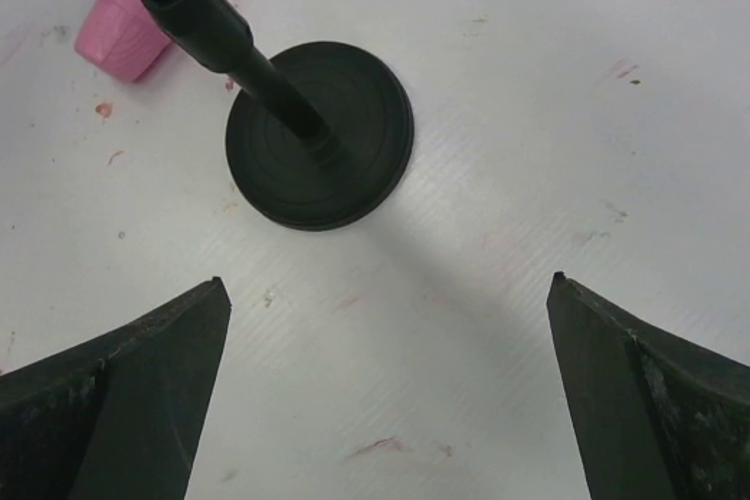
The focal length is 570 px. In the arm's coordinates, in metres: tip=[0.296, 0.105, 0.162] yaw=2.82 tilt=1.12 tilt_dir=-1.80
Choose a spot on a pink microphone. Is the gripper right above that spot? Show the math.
Pink microphone: at (120, 39)
Going straight down, the gripper lands at: (454, 323)
Error right in the image ~ -0.187 m
Error up in the image ~ 0.164 m
Image right, in the arm's axes = (cos(yaw), sin(yaw)) = (cos(2.82), sin(2.82)) = (-0.949, 0.316)
Image up, in the arm's axes = (-sin(yaw), cos(yaw)) = (-0.316, -0.949)
Move = error right * image right + error up * image up = -0.187 * (-0.949, 0.316) + 0.164 * (-0.316, -0.949) = (0.126, -0.215) m
Target = tip + move = (0.296, 0.105) + (0.126, -0.215) = (0.422, -0.110) m
Distance to move = sqrt(0.126**2 + (-0.215)**2) = 0.249 m
Lined up (within 0.02 m)? 0.249 >= 0.02, so no
